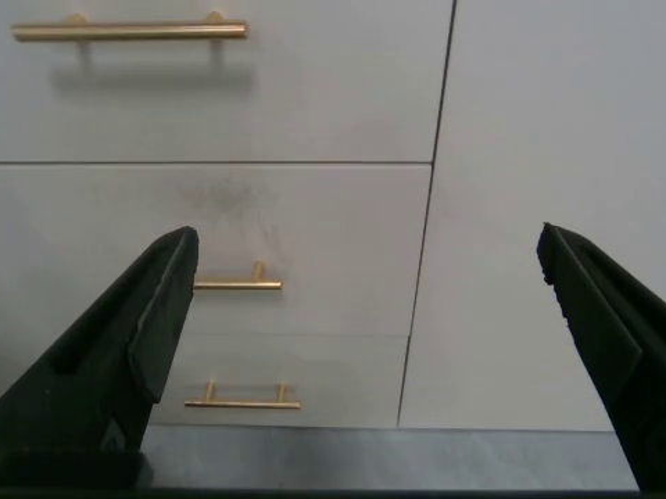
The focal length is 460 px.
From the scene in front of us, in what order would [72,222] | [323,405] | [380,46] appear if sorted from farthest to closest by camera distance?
[323,405], [72,222], [380,46]

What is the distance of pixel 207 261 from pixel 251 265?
0.138 feet

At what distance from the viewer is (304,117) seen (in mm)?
330

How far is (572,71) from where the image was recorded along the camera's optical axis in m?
0.298

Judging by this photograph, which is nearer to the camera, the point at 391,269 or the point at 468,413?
the point at 391,269

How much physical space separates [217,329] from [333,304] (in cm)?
13.8

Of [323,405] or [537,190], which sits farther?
[323,405]

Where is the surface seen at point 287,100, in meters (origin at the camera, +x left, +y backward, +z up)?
(0.032, -0.322, 0.106)

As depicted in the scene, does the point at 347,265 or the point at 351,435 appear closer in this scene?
the point at 347,265

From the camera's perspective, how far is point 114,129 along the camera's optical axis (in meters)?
0.342

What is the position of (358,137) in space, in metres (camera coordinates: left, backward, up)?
(-0.019, -0.340, 0.084)

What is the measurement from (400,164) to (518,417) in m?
0.465

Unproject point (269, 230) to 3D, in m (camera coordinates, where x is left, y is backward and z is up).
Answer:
(0.056, -0.404, 0.017)

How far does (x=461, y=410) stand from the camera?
617mm

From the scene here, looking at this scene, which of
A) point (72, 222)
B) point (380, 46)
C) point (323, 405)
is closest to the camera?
point (380, 46)

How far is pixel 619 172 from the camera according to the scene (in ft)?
1.150

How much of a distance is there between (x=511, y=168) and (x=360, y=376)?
12.58 inches

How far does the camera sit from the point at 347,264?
42.8 cm

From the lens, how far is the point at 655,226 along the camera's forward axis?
388mm

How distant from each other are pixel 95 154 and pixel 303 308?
237mm

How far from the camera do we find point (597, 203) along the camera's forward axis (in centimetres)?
37.2

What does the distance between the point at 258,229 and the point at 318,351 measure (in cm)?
18.8

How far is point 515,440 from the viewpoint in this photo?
0.731 metres
